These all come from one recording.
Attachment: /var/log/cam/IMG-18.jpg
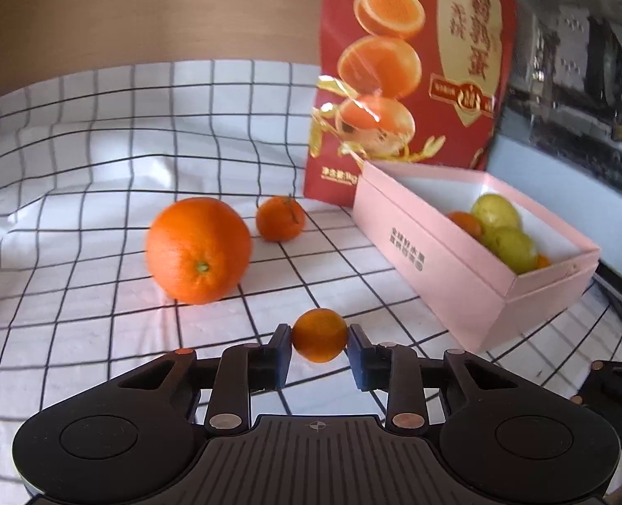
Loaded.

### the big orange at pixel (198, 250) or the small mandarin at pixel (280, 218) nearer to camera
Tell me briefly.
Closer: the big orange

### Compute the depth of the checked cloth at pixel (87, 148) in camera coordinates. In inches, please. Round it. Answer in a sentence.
It's about 10 inches away.

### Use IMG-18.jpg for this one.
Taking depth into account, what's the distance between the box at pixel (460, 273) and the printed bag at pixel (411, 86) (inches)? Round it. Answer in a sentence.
I'd say 9 inches.

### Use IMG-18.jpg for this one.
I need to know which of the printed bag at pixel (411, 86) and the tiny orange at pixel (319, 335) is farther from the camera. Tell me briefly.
The printed bag, I'd say.

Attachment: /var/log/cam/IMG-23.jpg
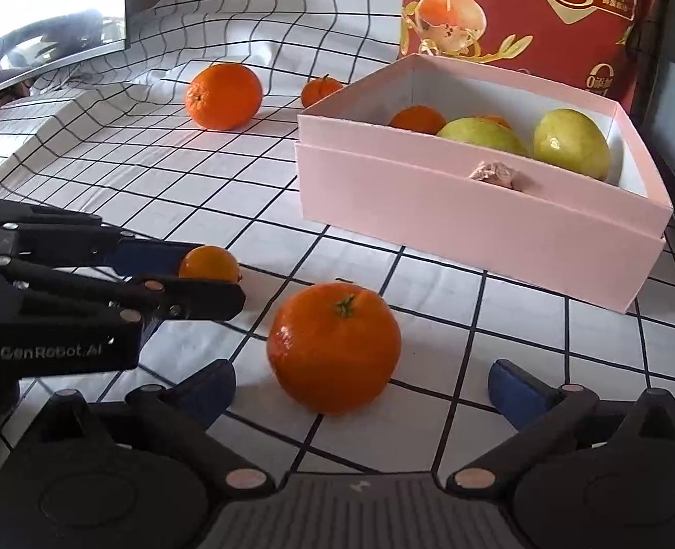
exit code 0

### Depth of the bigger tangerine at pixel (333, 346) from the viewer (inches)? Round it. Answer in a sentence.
It's about 5 inches away.

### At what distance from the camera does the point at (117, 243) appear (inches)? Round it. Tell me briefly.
Around 7 inches.

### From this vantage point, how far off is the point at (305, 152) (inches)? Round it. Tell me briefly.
Roughly 8 inches.

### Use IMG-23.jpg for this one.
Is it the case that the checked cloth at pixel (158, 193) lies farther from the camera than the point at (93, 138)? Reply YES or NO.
NO.

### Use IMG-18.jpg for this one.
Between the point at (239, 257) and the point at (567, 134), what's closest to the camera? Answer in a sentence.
I'd say the point at (239, 257).

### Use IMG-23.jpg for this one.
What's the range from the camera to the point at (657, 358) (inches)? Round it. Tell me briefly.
About 6 inches.

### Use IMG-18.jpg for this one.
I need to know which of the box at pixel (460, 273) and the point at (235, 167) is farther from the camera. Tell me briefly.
The point at (235, 167), by depth.

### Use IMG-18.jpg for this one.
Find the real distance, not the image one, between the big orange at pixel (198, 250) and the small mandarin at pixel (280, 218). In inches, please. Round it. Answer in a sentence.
I'd say 4 inches.

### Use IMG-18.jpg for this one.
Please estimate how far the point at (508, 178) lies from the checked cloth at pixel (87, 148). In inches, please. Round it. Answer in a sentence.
My estimate is 21 inches.

